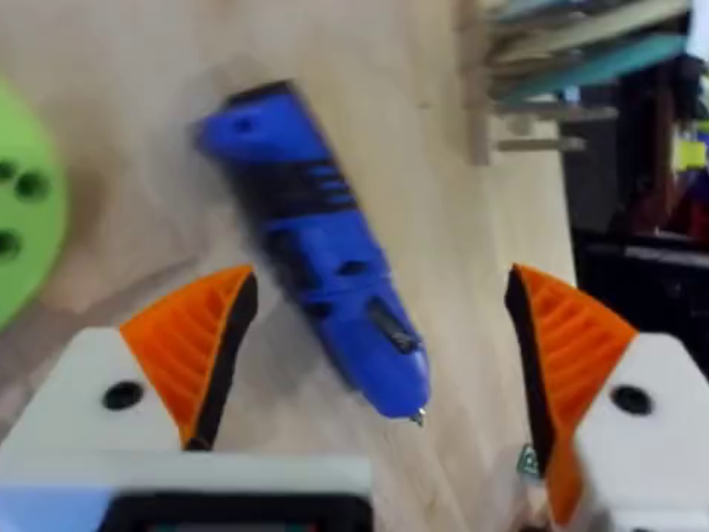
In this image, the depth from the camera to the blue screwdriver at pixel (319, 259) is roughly 24.0 cm.
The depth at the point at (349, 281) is 25.1 cm.
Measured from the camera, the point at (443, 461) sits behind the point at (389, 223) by 8.9 cm.
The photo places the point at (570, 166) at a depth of 268.9 cm.
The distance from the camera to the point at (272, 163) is 21.6 cm.
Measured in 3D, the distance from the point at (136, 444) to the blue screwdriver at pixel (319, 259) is 12.2 cm.
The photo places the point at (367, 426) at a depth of 34.2 cm.
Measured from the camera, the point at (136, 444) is 13.5 cm away.
